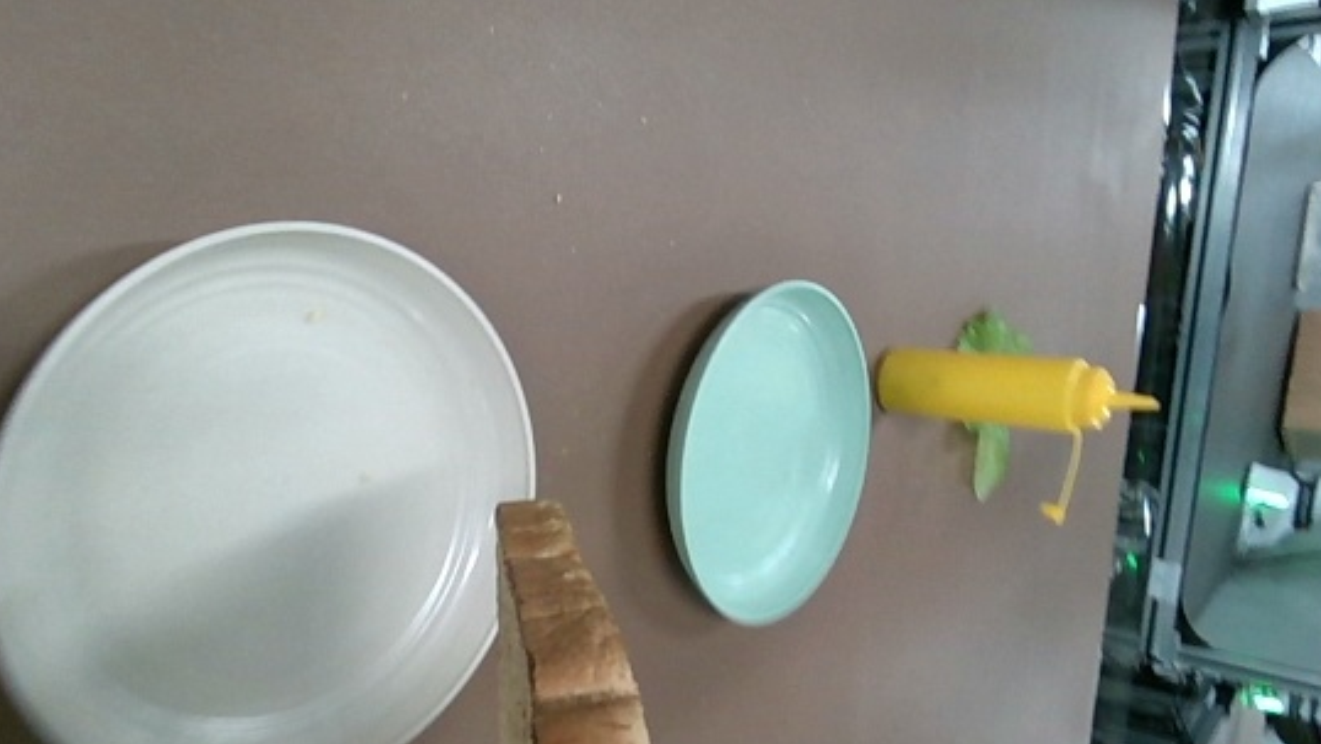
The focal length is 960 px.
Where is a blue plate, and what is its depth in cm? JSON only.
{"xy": [769, 445], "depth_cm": 59.0}
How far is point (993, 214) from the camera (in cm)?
83.6
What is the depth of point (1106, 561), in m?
1.385
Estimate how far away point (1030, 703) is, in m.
1.171
